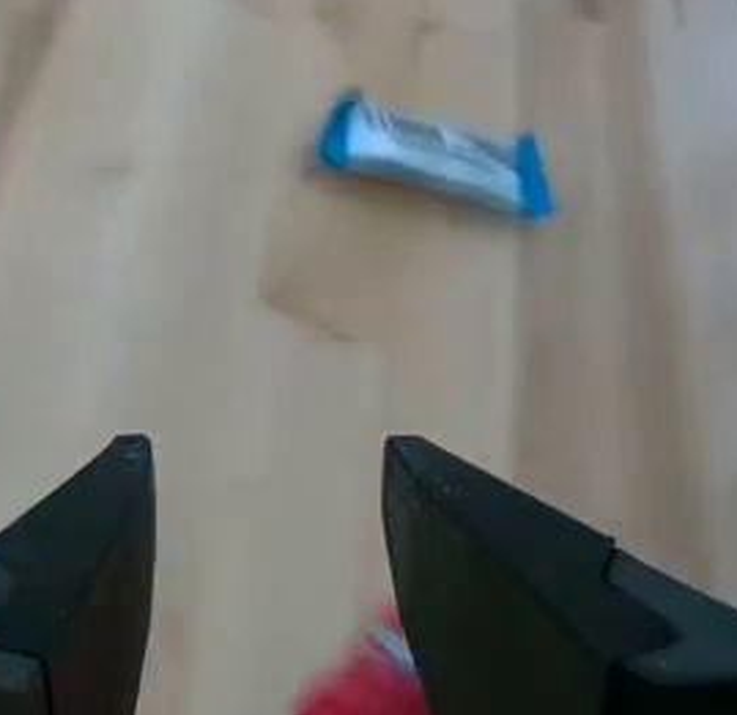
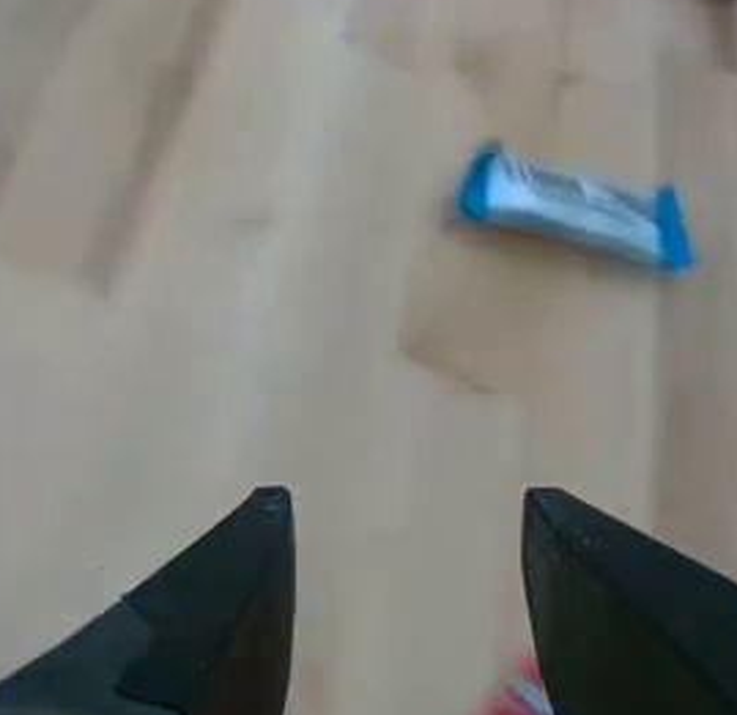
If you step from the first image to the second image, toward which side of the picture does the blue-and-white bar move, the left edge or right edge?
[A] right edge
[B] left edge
A
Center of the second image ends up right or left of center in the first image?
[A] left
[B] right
A
